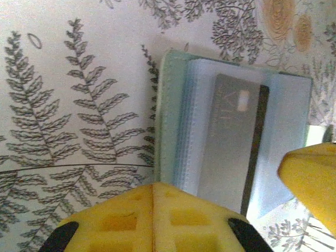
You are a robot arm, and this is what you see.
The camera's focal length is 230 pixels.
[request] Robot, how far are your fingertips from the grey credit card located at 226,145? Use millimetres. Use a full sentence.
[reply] Right now, the grey credit card located at 226,145 is 59 millimetres from the gripper tips.
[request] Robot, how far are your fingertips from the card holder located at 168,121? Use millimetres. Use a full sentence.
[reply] Right now, the card holder located at 168,121 is 32 millimetres from the gripper tips.
